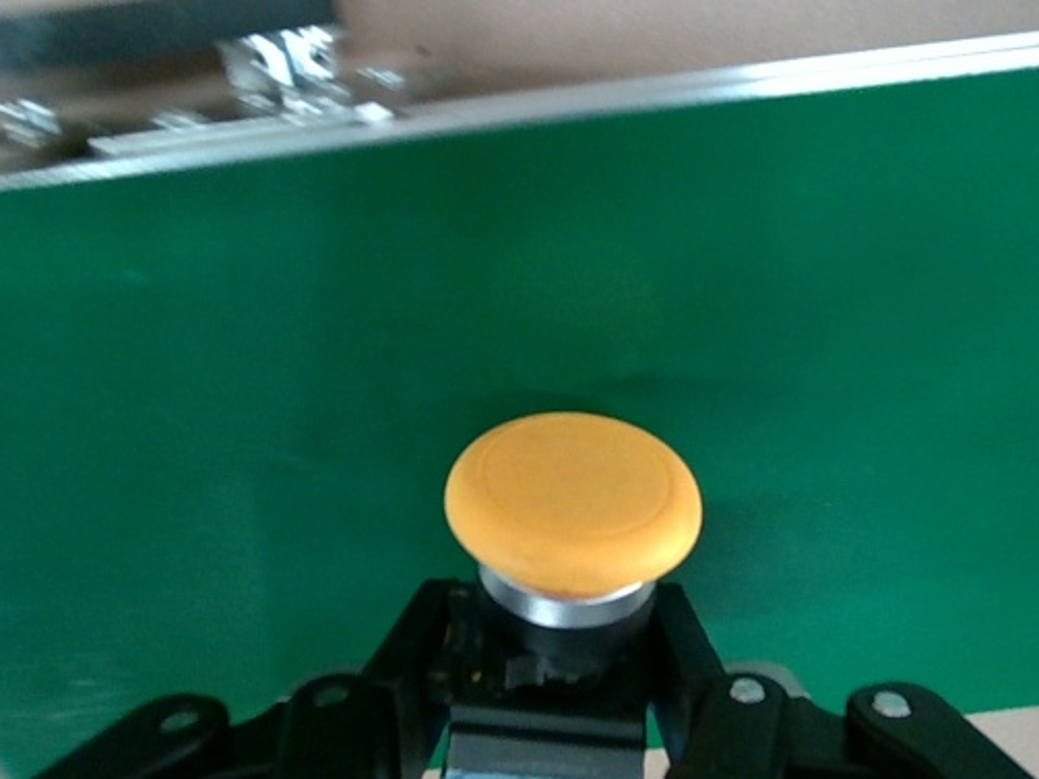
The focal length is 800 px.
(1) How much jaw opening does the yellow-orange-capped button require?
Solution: 0.04 metres
